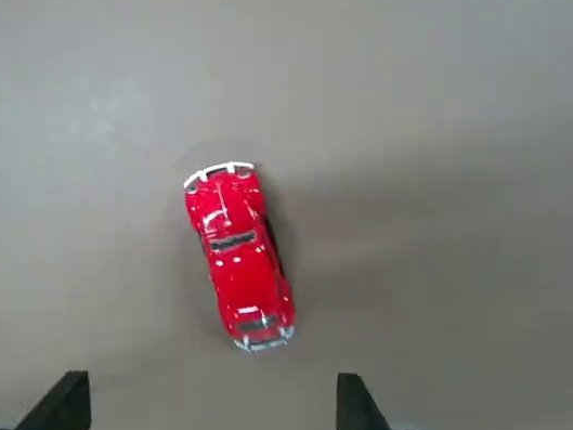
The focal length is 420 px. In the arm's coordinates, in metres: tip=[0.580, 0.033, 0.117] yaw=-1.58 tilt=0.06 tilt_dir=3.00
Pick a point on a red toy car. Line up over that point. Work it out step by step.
Red toy car: pixel (225, 202)
Going straight down, the gripper lands at: (227, 303)
Offset right in the picture: about -0.002 m
Offset up in the picture: about 0.058 m
Picture right, in the arm's axes = (cos(yaw), sin(yaw)) = (cos(-1.58), sin(-1.58)) = (-0.009, -1.000)
Picture up, in the arm's axes = (-sin(yaw), cos(yaw)) = (1.000, -0.009)
Move = offset right * picture right + offset up * picture up = -0.002 * (-0.009, -1.000) + 0.058 * (1.000, -0.009) = (0.058, 0.001) m
Target = tip + move = (0.580, 0.033) + (0.058, 0.001) = (0.638, 0.034) m
Distance to move = sqrt(0.058^2 + 0.001^2) = 0.058 m
Lined up before the move (within 0.02 m)? 0.058 >= 0.02, so no
